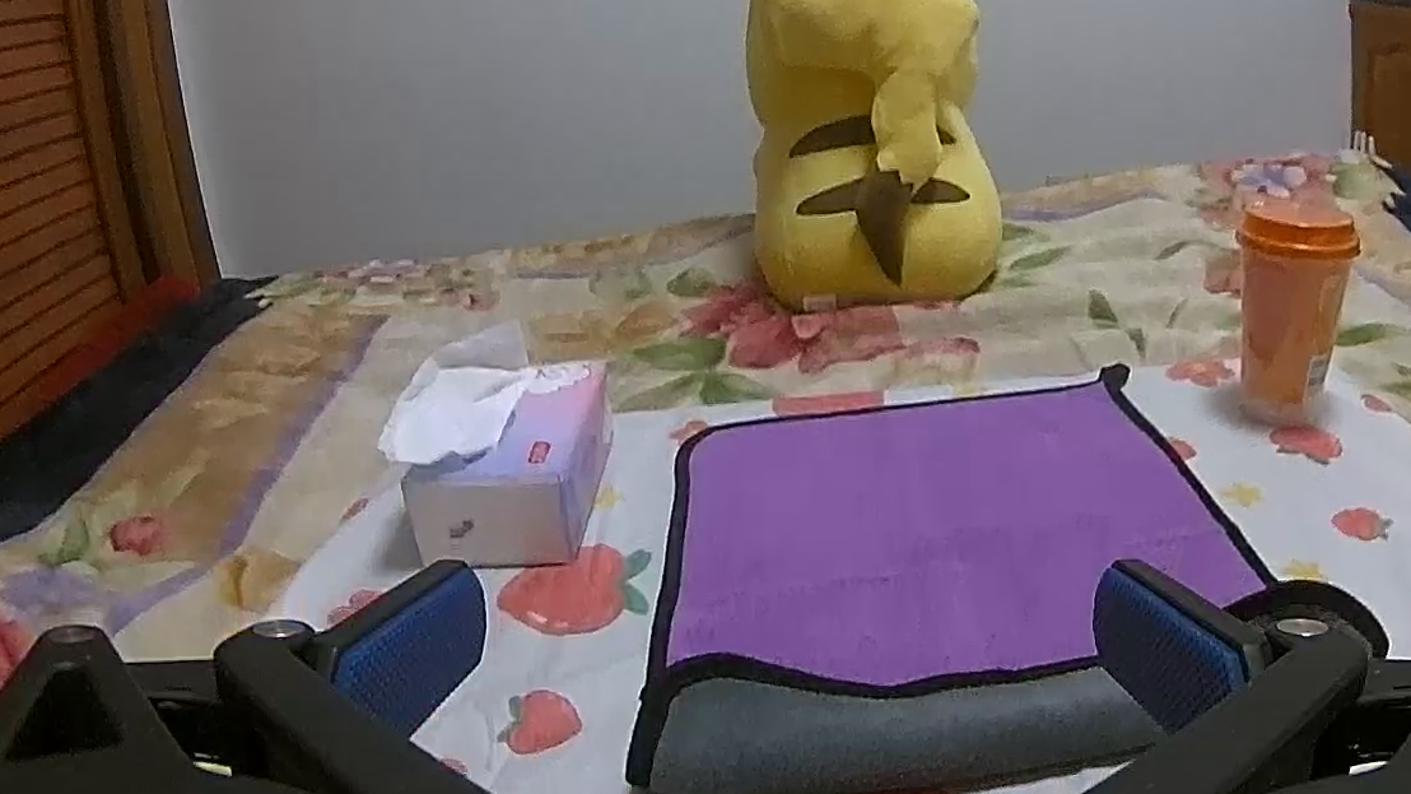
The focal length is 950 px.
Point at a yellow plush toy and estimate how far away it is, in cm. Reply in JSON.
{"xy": [861, 33], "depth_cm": 76.5}
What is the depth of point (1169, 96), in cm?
183.2
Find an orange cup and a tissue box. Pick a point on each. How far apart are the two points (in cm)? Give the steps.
Orange cup: at (1299, 252), depth: about 50.5 cm
Tissue box: at (515, 505), depth: about 46.8 cm
Gap in the image plane: about 46.4 cm
Depth gap = 50.5 - 46.8 = 3.7 cm
Total distance = sqrt(gap in the image plane^2 + depth gap^2) = sqrt(46.4^2 + 3.7^2) = 46.5 cm
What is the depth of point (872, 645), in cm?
40.2
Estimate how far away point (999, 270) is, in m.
0.922
